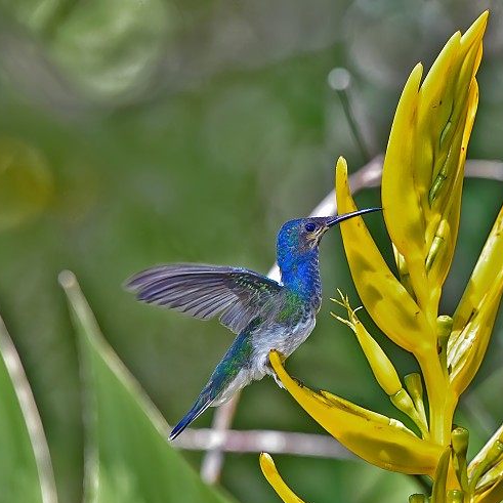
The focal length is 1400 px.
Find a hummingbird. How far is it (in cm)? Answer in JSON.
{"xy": [246, 306], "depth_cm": 43.6}
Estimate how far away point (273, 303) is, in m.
0.43
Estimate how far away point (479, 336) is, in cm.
33.6
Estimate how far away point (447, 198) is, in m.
0.33
